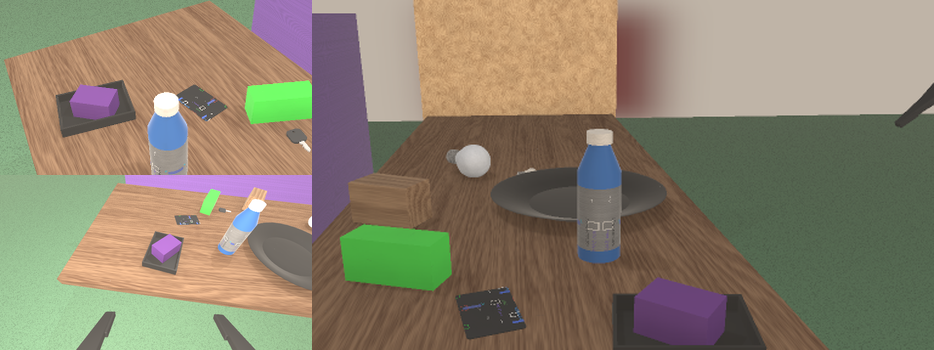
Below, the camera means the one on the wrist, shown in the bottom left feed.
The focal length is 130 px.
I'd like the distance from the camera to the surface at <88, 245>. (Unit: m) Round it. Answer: Approx. 0.39 m
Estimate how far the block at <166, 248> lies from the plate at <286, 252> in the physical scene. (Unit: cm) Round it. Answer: Approx. 38 cm
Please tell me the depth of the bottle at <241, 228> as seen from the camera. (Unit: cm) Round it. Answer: Approx. 33 cm
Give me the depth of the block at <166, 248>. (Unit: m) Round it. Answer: Approx. 0.35 m
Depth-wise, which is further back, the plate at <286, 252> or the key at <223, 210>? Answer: The key
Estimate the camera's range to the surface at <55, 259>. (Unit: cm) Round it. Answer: Approx. 113 cm
